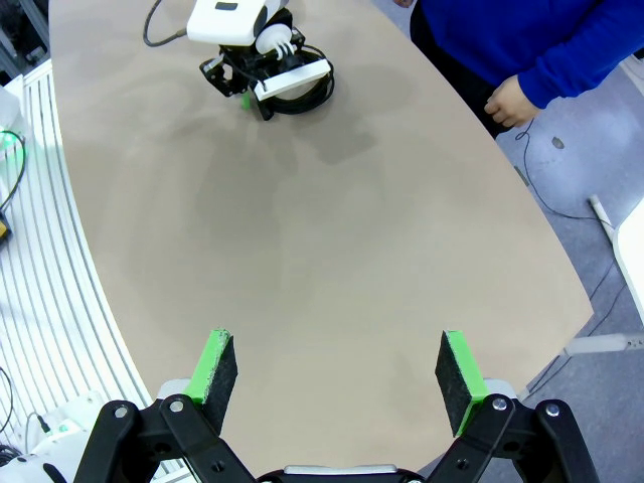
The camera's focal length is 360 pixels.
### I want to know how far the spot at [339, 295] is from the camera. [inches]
17.1 in

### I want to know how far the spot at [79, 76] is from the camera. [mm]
487 mm

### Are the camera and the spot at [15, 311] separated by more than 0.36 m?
Yes

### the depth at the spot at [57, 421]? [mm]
460 mm

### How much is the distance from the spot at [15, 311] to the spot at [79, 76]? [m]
0.458 m

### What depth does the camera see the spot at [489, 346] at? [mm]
432 mm

